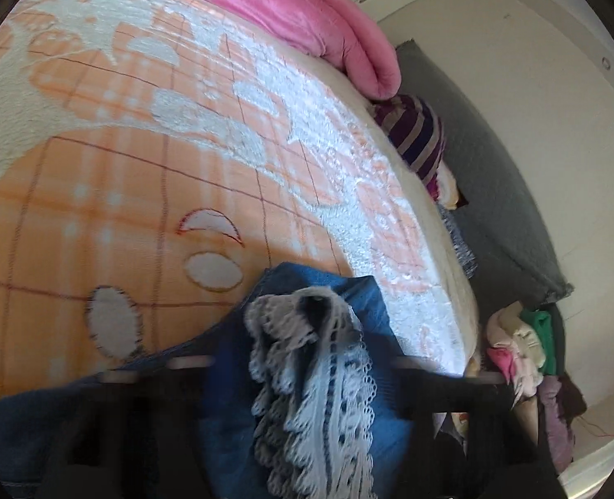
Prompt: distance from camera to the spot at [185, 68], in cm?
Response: Close to 17.4 cm.

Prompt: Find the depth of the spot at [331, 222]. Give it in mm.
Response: Approximately 248 mm.

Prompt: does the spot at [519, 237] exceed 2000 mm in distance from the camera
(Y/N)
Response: N

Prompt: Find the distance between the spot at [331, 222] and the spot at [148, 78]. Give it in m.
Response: I'd say 0.216 m.

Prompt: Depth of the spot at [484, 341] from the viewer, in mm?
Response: 853 mm.

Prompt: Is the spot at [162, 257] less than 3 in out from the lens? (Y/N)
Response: N

